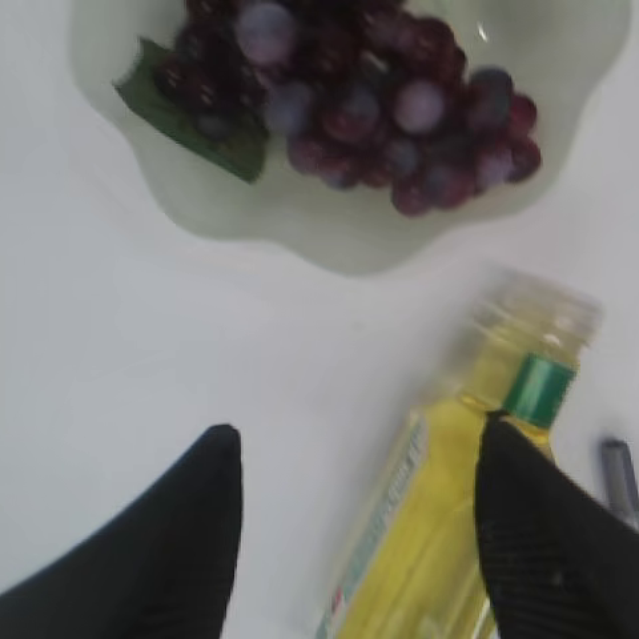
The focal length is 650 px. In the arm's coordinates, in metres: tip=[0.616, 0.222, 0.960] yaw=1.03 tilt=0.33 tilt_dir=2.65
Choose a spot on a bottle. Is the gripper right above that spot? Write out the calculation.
Bottle: pixel (409, 585)
Where the gripper would land: (360, 347)
Offset right in the image ~ 0.020 m
Offset up in the image ~ -0.090 m
Image right, in the arm's axes = (cos(yaw), sin(yaw)) = (cos(1.03), sin(1.03)) = (0.515, 0.857)
Image up, in the arm's axes = (-sin(yaw), cos(yaw)) = (-0.857, 0.515)
Move = offset right * image right + offset up * image up = 0.020 * (0.515, 0.857) + (-0.090) * (-0.857, 0.515) = (0.087, -0.029) m
New position = tip + move = (0.616, 0.222) + (0.087, -0.029) = (0.703, 0.193) m
Length of the move = sqrt(0.087**2 + (-0.029)**2) = 0.092 m
Lined up (within 0.02 m)? 0.092 >= 0.02, so no
